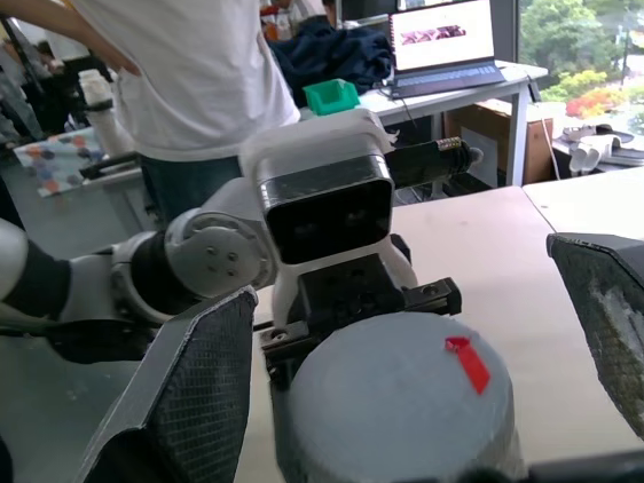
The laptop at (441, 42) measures 28.2 cm across.
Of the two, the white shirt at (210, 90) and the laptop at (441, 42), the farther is the laptop.
